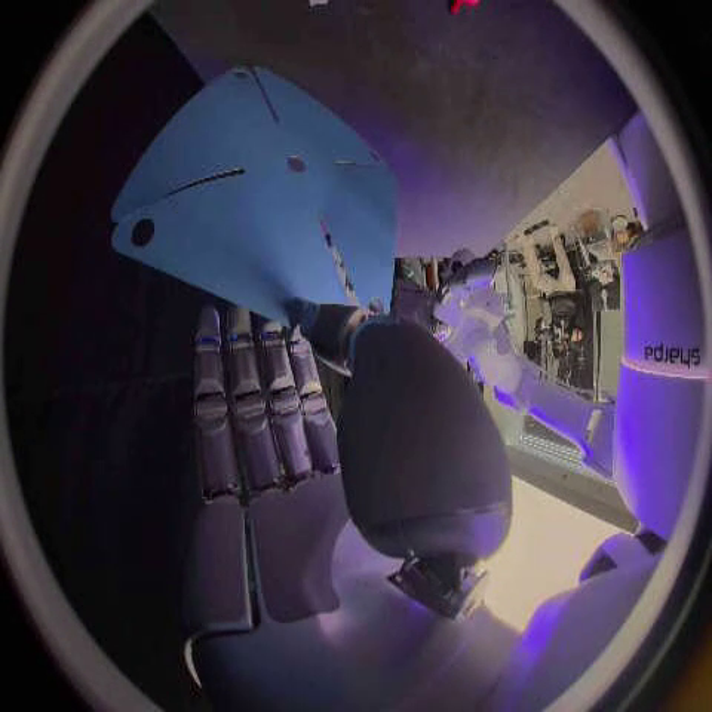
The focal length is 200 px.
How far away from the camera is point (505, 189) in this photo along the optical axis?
287 millimetres

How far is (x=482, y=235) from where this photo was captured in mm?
462

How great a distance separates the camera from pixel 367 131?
0.228 metres

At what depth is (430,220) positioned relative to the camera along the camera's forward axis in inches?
17.14

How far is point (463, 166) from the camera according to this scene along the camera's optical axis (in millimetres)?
267

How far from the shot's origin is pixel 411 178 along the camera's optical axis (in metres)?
0.316

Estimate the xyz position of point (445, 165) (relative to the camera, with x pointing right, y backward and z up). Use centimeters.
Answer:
(17.0, -27.3, 27.3)

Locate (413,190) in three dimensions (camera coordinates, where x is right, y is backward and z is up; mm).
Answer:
(128, -346, 270)

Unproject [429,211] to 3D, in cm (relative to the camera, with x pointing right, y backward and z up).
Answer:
(18.5, -40.5, 27.2)

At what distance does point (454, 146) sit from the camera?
0.759ft

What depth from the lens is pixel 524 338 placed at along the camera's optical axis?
2408 millimetres

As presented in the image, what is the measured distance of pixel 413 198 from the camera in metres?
0.368
